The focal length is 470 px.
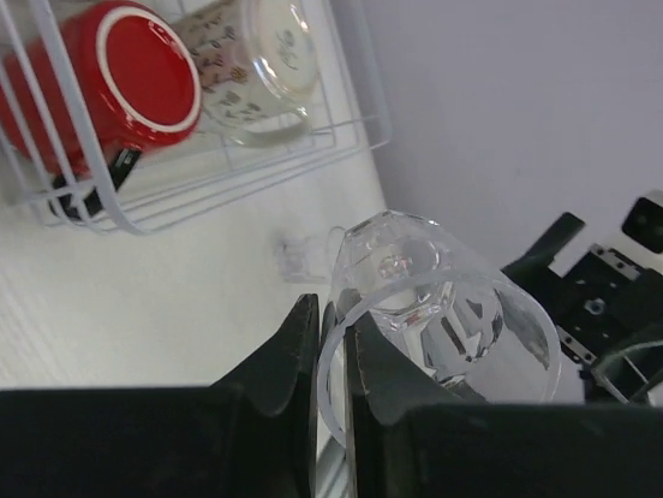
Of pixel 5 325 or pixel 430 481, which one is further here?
pixel 5 325

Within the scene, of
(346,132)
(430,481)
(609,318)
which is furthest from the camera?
(346,132)

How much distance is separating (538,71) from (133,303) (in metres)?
0.658

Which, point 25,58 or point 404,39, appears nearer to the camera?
point 25,58

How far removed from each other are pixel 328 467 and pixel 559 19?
68.2cm

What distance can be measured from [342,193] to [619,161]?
42.2 centimetres

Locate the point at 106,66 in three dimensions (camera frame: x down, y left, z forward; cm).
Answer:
(-9.3, 11.5, 23.6)

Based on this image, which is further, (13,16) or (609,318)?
(609,318)

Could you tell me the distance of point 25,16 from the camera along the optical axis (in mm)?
308

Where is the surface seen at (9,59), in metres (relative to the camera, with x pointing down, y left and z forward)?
(-0.116, 0.199, 0.283)

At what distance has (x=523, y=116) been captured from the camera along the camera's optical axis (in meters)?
0.735

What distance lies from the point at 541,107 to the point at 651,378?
484mm

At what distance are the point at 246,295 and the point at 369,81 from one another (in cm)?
49.2

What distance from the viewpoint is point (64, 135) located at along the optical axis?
0.837 ft

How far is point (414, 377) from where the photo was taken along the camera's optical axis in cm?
8.1

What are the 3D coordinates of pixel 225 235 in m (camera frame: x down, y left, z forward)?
(-0.013, 0.103, 0.452)

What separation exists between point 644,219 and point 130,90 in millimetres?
416

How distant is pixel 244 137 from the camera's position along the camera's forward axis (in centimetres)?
41.6

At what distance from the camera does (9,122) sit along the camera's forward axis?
27.2 centimetres

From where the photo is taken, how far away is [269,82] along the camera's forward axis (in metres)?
0.309

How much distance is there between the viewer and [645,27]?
2.073 ft

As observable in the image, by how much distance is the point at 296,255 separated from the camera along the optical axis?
1.715 feet

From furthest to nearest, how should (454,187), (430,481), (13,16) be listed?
(454,187) > (13,16) > (430,481)
